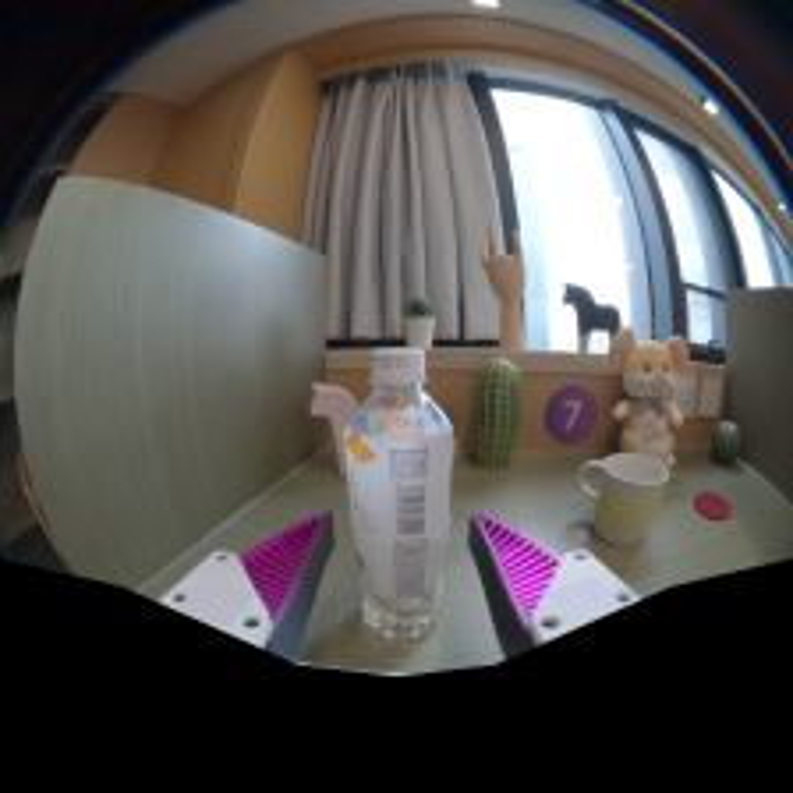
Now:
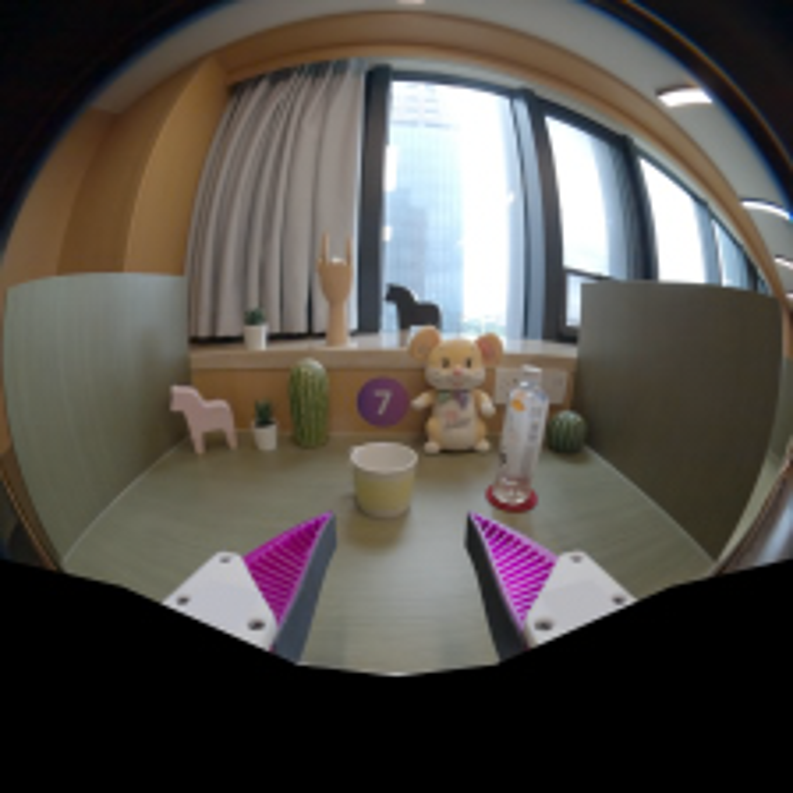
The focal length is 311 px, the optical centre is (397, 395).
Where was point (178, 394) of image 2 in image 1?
[322, 393]
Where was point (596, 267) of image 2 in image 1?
[702, 280]
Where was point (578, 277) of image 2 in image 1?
[693, 292]
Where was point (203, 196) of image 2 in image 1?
[317, 189]
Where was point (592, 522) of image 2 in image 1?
[762, 519]
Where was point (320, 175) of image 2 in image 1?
[455, 171]
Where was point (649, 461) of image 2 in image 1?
out of view
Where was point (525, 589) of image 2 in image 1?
on the gripper
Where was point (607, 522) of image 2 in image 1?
out of view
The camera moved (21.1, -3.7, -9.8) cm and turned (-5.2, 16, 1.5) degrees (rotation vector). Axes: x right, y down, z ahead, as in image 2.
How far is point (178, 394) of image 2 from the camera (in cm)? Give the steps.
Same point in image 1: (322, 393)
Lens distortion: too large to triangulate
Depth by eye ≈ 52.2 cm
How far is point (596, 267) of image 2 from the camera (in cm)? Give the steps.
Same point in image 1: (702, 280)
Lens distortion: too large to triangulate
Depth by eye ≈ 119.3 cm
